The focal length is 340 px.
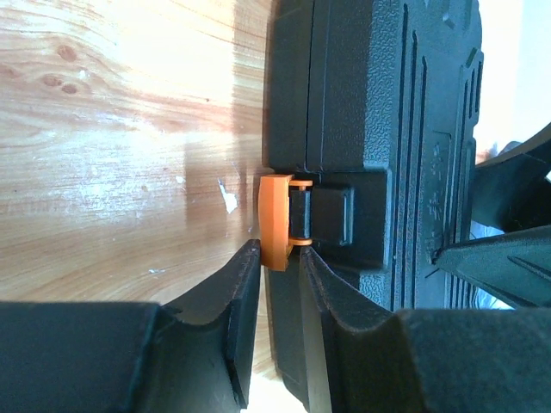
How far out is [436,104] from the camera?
0.564 ft

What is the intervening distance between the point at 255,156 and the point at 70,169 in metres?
0.08

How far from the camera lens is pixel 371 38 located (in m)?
0.13

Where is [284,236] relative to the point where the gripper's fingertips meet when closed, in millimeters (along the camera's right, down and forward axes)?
(2, -7, -4)

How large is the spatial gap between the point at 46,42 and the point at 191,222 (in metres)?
0.08

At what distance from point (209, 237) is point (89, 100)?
7.4cm

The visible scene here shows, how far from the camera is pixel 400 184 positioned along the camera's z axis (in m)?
0.15

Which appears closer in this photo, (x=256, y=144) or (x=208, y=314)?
(x=208, y=314)

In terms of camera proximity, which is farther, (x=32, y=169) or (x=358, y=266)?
(x=358, y=266)

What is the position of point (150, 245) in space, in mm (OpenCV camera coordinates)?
(-53, 15, 136)

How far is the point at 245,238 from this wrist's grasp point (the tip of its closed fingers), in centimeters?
3.0

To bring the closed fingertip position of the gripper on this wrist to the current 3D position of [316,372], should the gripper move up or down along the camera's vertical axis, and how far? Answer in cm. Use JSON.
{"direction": "down", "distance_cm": 1.8}

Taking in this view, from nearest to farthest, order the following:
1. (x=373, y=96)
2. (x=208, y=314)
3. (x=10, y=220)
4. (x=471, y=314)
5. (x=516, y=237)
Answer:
1. (x=471, y=314)
2. (x=208, y=314)
3. (x=10, y=220)
4. (x=373, y=96)
5. (x=516, y=237)

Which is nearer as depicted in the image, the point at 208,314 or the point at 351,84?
the point at 208,314

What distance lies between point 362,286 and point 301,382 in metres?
0.07

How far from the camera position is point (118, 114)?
4.82 inches

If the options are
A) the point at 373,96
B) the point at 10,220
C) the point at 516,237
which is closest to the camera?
the point at 10,220

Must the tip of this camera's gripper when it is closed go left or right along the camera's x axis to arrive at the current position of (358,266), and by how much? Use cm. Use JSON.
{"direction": "right", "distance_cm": 3.6}

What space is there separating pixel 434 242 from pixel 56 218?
180 millimetres

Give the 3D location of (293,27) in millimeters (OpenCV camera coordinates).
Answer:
(6, -87, 159)

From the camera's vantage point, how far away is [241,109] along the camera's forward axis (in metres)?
0.16

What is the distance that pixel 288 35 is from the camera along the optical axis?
0.531 ft

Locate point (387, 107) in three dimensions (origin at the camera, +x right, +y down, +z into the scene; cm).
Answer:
(4.4, -4.3, 13.9)

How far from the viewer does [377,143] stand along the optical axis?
14.0 centimetres

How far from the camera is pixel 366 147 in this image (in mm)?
138

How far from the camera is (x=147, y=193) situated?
0.13 m

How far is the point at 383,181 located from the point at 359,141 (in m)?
0.02
